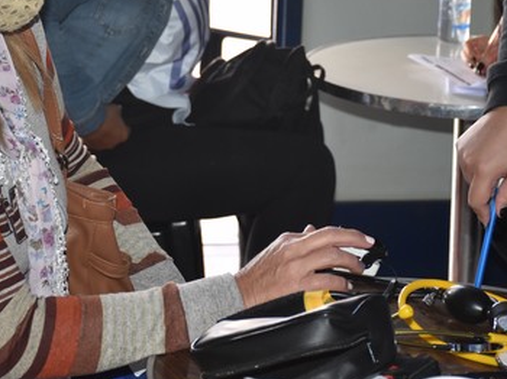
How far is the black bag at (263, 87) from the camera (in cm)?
283.8
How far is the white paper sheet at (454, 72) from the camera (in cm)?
272.9
